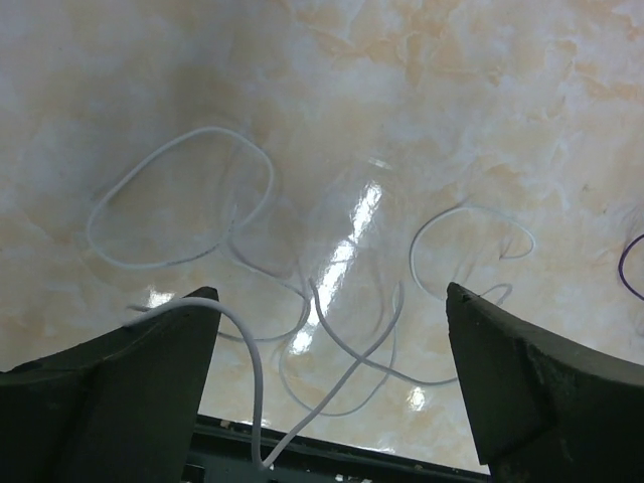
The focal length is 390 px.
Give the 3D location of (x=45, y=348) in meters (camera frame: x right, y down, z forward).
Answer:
(-0.125, 0.047, 0.172)

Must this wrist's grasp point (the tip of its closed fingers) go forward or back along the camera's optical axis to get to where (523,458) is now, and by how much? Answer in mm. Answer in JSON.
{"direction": "back", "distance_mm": 63}

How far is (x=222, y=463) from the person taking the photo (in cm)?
21.1

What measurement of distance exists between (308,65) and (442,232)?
10.8cm

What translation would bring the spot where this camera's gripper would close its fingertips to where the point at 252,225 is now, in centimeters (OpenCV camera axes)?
(-3.6, -2.7, 3.2)

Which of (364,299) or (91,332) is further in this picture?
(364,299)

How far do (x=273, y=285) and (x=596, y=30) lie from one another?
0.21 m

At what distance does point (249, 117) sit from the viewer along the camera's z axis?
168mm

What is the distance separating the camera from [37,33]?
0.14 m

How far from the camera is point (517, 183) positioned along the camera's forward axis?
0.21 m

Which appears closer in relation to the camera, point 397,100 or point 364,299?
point 397,100

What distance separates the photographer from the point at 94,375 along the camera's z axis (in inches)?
2.83

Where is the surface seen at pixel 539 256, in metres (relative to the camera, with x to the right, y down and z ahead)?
(0.127, 0.008, 0.233)

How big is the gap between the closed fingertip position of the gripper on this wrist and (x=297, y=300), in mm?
52

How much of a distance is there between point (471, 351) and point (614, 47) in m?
0.20

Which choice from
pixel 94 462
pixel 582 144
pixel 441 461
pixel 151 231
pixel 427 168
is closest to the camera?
pixel 94 462

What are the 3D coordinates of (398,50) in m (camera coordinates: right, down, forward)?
(0.032, -0.087, 0.177)

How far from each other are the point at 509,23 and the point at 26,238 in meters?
0.24

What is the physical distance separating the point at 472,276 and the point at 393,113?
0.337 ft

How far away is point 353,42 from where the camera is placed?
17.1 centimetres

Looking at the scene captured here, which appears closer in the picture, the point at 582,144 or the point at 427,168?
the point at 427,168

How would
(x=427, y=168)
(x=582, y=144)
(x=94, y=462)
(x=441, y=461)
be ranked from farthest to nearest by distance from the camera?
(x=441, y=461), (x=582, y=144), (x=427, y=168), (x=94, y=462)

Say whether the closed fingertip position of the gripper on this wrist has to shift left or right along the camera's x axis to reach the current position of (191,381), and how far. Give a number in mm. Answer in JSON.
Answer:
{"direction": "left", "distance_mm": 43}

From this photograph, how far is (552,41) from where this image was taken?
19.6cm

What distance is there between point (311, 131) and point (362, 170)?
0.102 feet

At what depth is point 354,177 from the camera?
0.617 ft

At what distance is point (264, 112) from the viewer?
16.9 cm
